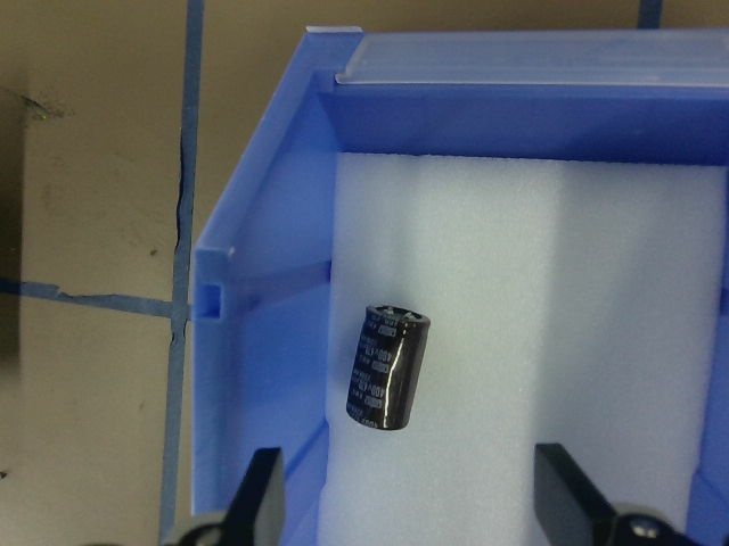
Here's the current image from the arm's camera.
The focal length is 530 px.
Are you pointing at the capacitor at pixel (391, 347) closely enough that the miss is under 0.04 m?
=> Yes.
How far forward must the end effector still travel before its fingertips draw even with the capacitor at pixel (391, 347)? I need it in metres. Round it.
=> That'd be 0.07 m.
